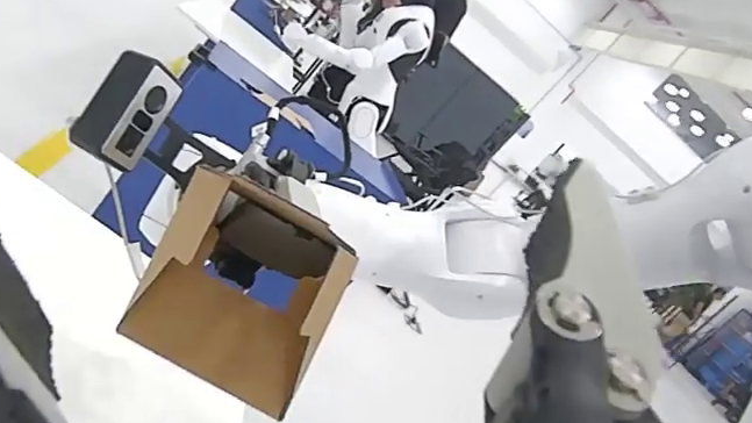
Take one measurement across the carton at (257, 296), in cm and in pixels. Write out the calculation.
Actual size ≈ 8.0 cm
Edge pixels: (156, 246), (326, 330)
Apparent size = √((326 − 156)² + (330 − 246)²) = 190 px
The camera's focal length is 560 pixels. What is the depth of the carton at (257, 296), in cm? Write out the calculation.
Depth = focal length × actual size ÷ apparent size = 560 × 8.0 ÷ 190 = 23.6 cm
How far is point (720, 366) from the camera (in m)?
5.911
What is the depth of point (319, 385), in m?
2.155
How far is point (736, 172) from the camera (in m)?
0.451
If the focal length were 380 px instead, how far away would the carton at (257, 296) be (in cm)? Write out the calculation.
Depth = focal length × actual size ÷ apparent size = 380 × 8.0 ÷ 190 = 16.0 cm
